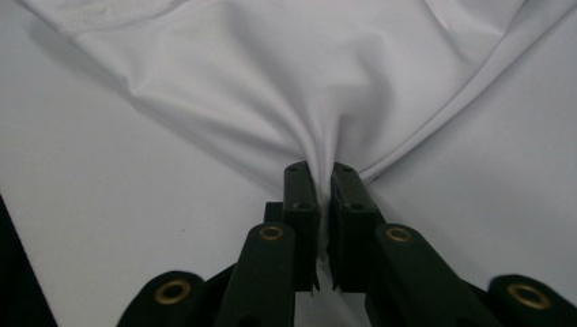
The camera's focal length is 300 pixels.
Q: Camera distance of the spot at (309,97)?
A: about 10.2 centimetres
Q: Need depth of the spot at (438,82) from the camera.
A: about 10.3 centimetres
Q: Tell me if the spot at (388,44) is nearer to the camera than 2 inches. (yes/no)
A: no
